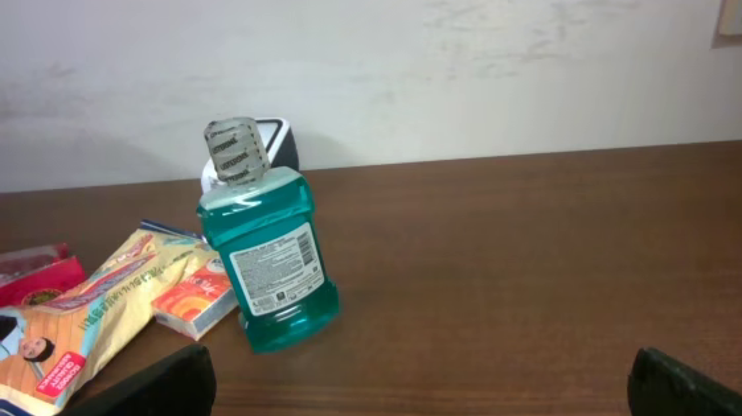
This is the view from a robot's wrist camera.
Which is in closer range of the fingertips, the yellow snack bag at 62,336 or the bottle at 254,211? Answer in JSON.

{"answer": "bottle"}

